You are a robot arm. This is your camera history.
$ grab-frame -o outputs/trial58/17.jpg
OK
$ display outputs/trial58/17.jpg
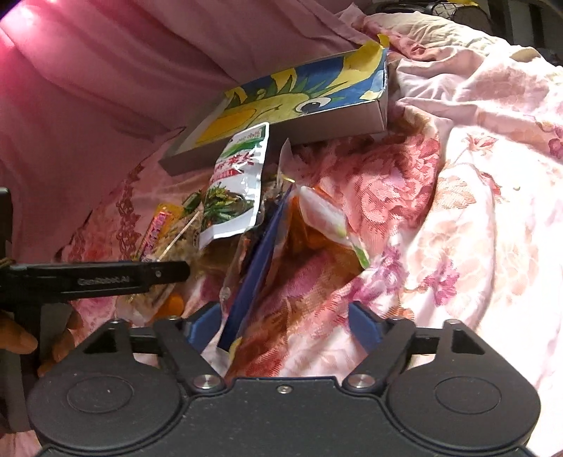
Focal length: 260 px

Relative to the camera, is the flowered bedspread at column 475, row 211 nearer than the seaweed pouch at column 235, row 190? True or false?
true

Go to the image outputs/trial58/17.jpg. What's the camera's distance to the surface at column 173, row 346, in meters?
about 0.07 m

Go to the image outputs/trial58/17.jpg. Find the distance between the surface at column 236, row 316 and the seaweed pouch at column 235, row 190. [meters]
about 0.11 m

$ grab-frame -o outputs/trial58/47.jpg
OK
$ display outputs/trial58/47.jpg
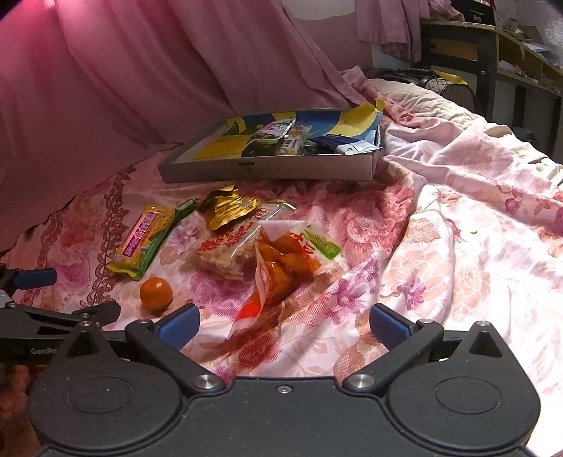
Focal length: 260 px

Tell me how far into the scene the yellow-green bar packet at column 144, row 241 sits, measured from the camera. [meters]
about 0.29 m

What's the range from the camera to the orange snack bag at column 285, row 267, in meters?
about 0.23 m

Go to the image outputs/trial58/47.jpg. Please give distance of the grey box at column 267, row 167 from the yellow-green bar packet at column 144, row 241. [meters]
about 0.19 m

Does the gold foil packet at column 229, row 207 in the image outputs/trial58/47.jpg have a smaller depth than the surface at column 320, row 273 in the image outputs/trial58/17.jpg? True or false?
false

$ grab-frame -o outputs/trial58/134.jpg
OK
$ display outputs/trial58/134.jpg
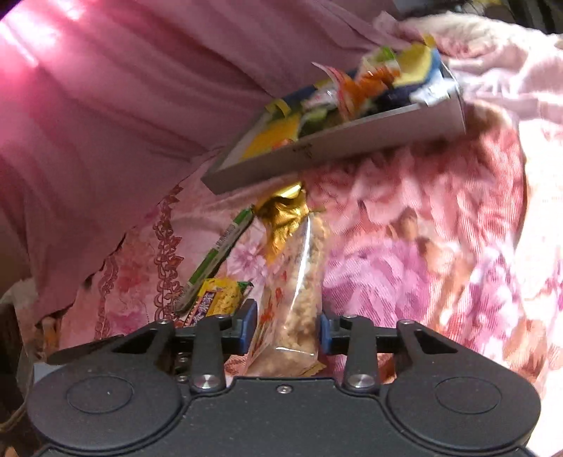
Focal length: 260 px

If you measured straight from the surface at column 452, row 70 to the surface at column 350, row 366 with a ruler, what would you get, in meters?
about 0.40 m

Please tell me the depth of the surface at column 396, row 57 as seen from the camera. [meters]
about 0.33 m

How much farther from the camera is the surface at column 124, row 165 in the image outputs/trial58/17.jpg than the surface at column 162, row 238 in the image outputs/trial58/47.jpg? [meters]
0.24 m

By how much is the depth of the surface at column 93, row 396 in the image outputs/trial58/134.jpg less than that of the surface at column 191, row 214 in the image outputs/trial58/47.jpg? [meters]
0.31 m

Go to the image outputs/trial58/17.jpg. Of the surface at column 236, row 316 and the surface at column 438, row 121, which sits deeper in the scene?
the surface at column 438, row 121

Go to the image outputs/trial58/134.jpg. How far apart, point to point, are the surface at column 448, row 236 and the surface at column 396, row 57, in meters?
about 0.36 m

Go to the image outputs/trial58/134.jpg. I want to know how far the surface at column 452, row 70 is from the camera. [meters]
about 0.25 m

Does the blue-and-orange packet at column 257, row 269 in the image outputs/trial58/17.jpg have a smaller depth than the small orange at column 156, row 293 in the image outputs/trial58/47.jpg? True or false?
true

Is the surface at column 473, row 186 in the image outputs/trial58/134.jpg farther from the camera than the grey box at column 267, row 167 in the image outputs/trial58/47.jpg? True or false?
false

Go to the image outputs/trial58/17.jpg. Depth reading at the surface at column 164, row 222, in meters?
about 0.30 m

